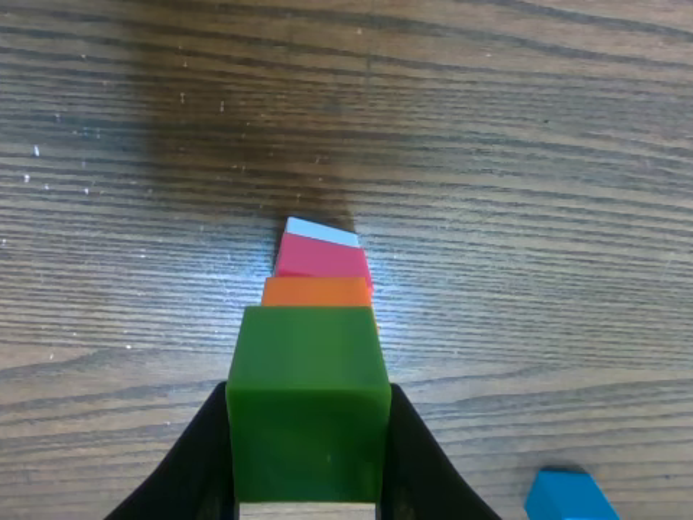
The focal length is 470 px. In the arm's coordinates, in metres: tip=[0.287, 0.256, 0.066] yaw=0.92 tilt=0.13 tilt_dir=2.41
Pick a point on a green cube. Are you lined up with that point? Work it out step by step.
Green cube: pixel (308, 367)
Spot straight below the gripper: (306, 410)
Gap right in the image ≈ -0.001 m
Gap up in the image ≈ 0.017 m
Image right, in the arm's axes = (cos(yaw), sin(yaw)) = (cos(0.92), sin(0.92)) = (0.606, 0.796)
Image up, in the arm's axes = (-sin(yaw), cos(yaw)) = (-0.796, 0.606)
Move = gap right · image right + gap up · image up = -0.001 · (0.606, 0.796) + 0.017 · (-0.796, 0.606) = (-0.014, 0.010) m
Goal = tip + move = (0.287, 0.256) + (-0.014, 0.010) = (0.273, 0.266) m
Length of the move = √((-0.014)² + 0.010²) = 0.017 m
Lined up (within 0.02 m)? 0.017 < 0.02, so yes
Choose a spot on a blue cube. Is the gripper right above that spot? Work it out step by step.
Blue cube: pixel (568, 496)
Spot straight below the gripper: (306, 410)
Gap right in the image ≈ 0.119 m
Gap up in the image ≈ -0.105 m
Image right, in the arm's axes = (cos(yaw), sin(yaw)) = (cos(0.92), sin(0.92)) = (0.606, 0.796)
Image up, in the arm's axes = (-sin(yaw), cos(yaw)) = (-0.796, 0.606)
Move = gap right · image right + gap up · image up = 0.119 · (0.606, 0.796) + (-0.105) · (-0.796, 0.606) = (0.156, 0.031) m
Goal = tip + move = (0.287, 0.256) + (0.156, 0.031) = (0.443, 0.287) m
Length of the move = √(0.156² + 0.031²) = 0.159 m
Lined up (within 0.02 m)? 0.159 ≥ 0.02, so no
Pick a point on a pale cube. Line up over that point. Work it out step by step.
Pale cube: pixel (321, 231)
Spot straight below the gripper: (306, 410)
Gap right in the image ≈ 0.004 m
Gap up in the image ≈ 0.016 m
Image right, in the arm's axes = (cos(yaw), sin(yaw)) = (cos(0.92), sin(0.92)) = (0.606, 0.796)
Image up, in the arm's axes = (-sin(yaw), cos(yaw)) = (-0.796, 0.606)
Move = gap right · image right + gap up · image up = 0.004 · (0.606, 0.796) + 0.016 · (-0.796, 0.606) = (-0.010, 0.013) m
Goal = tip + move = (0.287, 0.256) + (-0.010, 0.013) = (0.277, 0.269) m
Length of the move = √((-0.010)² + 0.013²) = 0.016 m
Already lined up (within 0.02 m)? 0.016 < 0.02, so yes
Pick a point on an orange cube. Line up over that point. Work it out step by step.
Orange cube: pixel (318, 292)
Spot straight below the gripper: (306, 410)
Gap right in the image ≈ 0.002 m
Gap up in the image ≈ 0.017 m
Image right, in the arm's axes = (cos(yaw), sin(yaw)) = (cos(0.92), sin(0.92)) = (0.606, 0.796)
Image up, in the arm's axes = (-sin(yaw), cos(yaw)) = (-0.796, 0.606)
Move = gap right · image right + gap up · image up = 0.002 · (0.606, 0.796) + 0.017 · (-0.796, 0.606) = (-0.012, 0.012) m
Goal = tip + move = (0.287, 0.256) + (-0.012, 0.012) = (0.275, 0.268) m
Length of the move = √((-0.012)² + 0.012²) = 0.017 m
Already lined up (within 0.02 m)? 0.017 < 0.02, so yes
